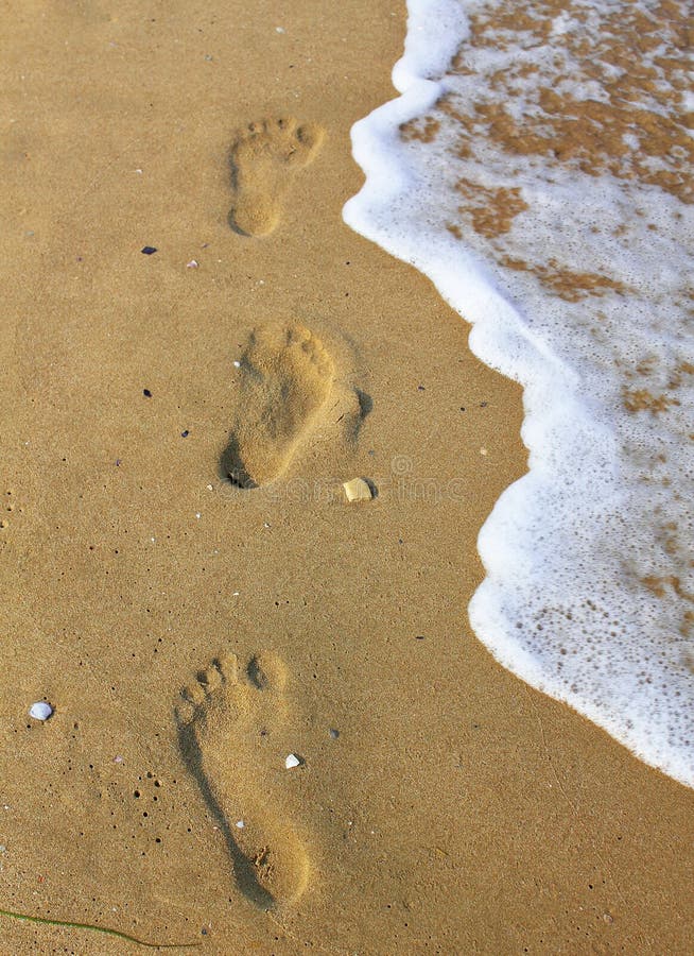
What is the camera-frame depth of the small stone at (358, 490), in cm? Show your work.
Opposite edges: (343, 490), (372, 490)
Real span parallel to the image plane ≈ 9.9 cm
Span in the image = 372 − 343 = 29 px
Focal length ≈ 770 px
Distance = focal length × real span ÷ span in the image = 770 × 9.9 ÷ 29 = 262.9 cm
